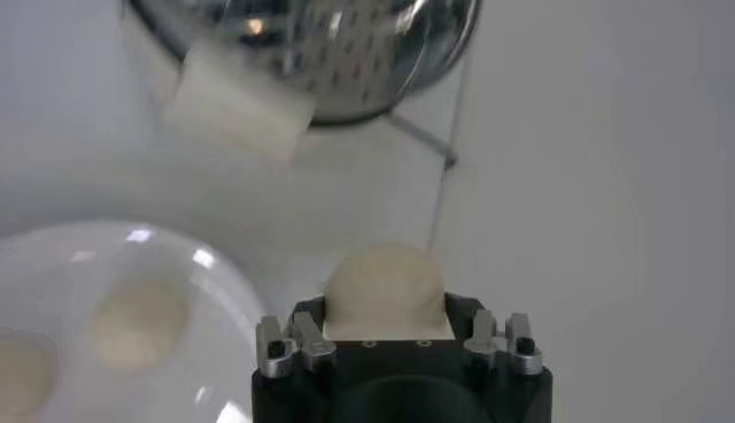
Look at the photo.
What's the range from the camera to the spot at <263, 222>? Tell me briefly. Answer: Roughly 43.7 cm.
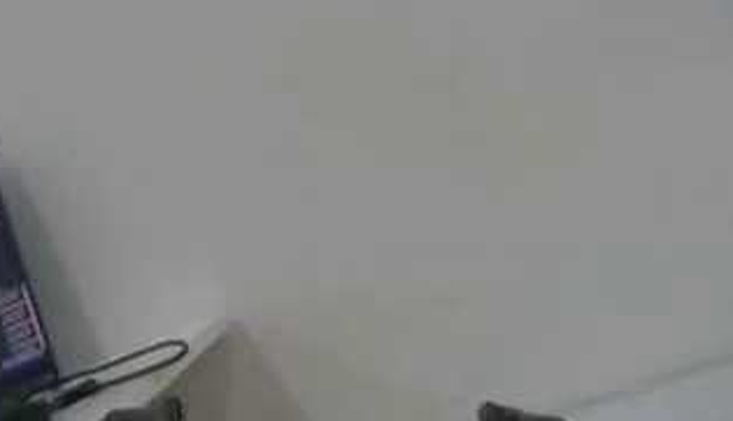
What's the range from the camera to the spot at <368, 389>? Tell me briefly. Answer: Roughly 73.8 cm.
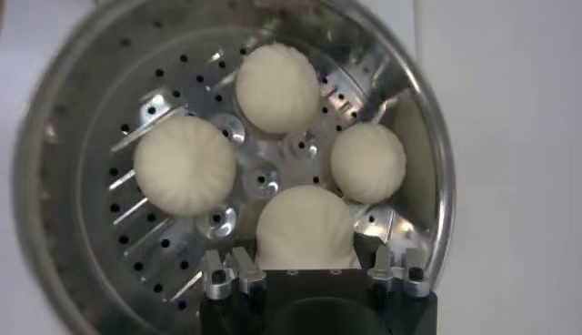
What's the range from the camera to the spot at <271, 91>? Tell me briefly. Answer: Roughly 23.8 cm.
